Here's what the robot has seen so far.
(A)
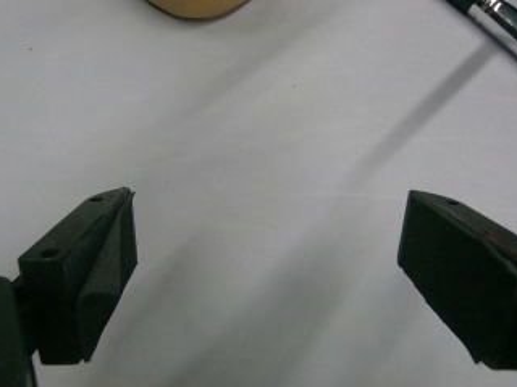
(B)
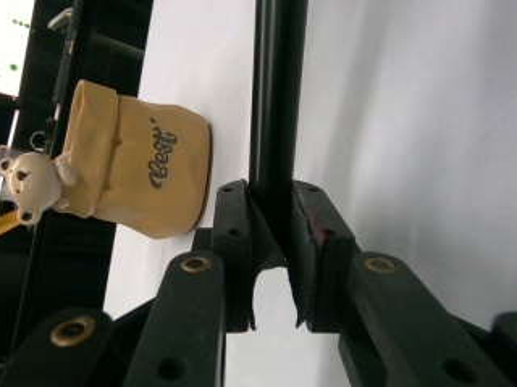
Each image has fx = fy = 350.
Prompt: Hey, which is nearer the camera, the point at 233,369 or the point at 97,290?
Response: point at 233,369

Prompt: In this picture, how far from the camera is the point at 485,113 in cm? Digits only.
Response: 9.0

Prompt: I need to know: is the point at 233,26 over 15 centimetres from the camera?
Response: Yes.

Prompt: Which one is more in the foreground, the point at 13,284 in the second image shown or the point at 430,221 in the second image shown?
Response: point at 430,221 in the second image shown

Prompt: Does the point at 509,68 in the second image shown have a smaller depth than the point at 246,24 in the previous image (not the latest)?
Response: Yes.

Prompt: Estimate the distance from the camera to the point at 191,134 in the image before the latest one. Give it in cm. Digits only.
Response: 13.7

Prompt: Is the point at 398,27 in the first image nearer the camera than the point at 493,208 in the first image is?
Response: No.

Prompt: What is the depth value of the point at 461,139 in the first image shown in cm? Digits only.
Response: 15.6

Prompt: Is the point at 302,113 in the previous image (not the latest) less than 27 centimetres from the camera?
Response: Yes.

